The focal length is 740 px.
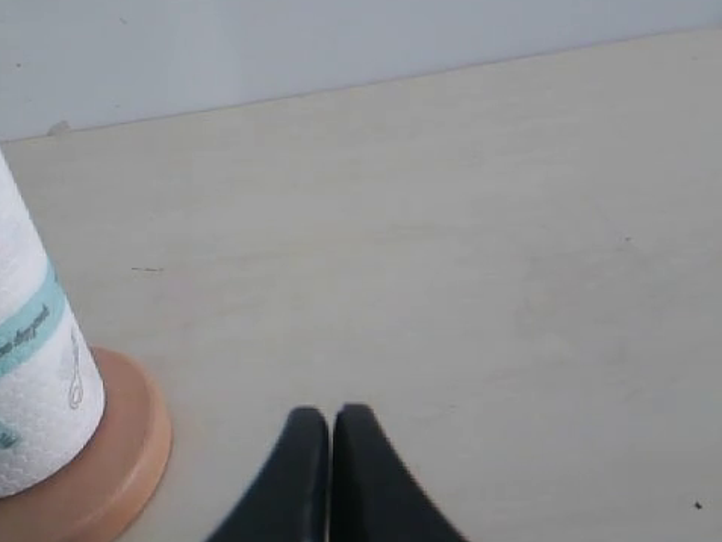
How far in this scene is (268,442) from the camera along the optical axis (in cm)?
34.1

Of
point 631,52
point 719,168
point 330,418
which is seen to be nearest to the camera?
point 330,418

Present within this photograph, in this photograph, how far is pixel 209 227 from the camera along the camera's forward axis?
0.505 m

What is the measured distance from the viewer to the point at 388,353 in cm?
38.0

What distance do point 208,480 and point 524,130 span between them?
0.355 m

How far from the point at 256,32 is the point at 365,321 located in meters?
0.345

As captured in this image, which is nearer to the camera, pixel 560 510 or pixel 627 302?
pixel 560 510

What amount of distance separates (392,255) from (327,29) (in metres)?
0.282

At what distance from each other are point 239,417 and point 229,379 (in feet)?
0.093

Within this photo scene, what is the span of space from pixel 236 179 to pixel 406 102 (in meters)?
0.167

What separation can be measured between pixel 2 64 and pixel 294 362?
1.432ft

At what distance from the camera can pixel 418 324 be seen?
394 millimetres

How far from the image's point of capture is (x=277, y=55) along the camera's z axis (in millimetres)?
653

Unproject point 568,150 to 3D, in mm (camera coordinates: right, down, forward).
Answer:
(144, -84, 525)

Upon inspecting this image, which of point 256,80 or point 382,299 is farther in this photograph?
point 256,80

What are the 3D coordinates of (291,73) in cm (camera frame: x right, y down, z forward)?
(-6.2, -17.7, 66.4)

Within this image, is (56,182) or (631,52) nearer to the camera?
(56,182)

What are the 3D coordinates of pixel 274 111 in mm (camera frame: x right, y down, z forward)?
(-76, -141, 653)

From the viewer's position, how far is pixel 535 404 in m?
0.340

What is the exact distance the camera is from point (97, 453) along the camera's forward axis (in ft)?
1.046

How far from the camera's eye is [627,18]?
26.04 inches

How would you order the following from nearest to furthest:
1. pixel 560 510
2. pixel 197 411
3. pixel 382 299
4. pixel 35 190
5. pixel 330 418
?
pixel 330 418 → pixel 560 510 → pixel 197 411 → pixel 382 299 → pixel 35 190

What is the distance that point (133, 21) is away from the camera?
0.624 meters
